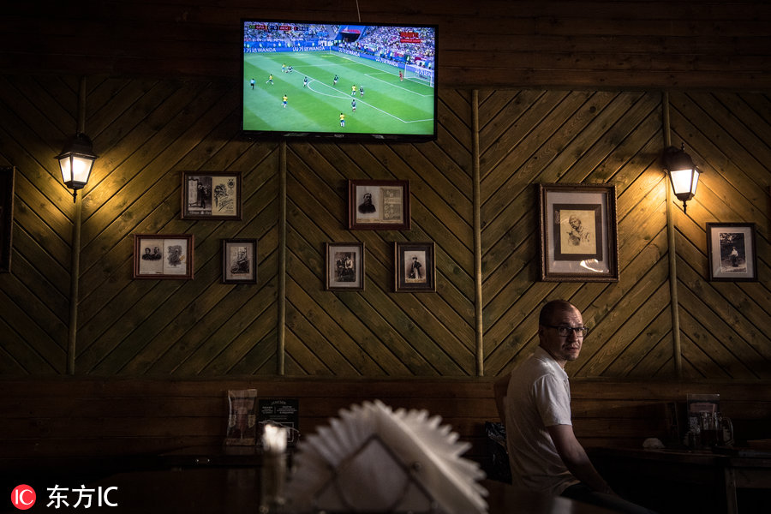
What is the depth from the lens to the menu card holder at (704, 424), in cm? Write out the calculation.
Opposite edges: (703, 394), (705, 447)
Physical span parallel to the image plane ~ 35.0 cm
Span in the image = sqrt((705 - 703)**2 + (447 - 394)**2) = 53 px
Focal length ~ 720 px
Distance = focal length * physical span / span in the image = 720 * 35.0 / 53 = 475.5 cm
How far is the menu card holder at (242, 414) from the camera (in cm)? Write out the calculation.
Opposite edges: (242, 389), (239, 446)
Physical span parallel to the image plane ~ 36.1 cm
Span in the image = sqrt((242 - 239)**2 + (446 - 389)**2) = 57 px
Distance = focal length * physical span / span in the image = 720 * 36.1 / 57 = 456.0 cm
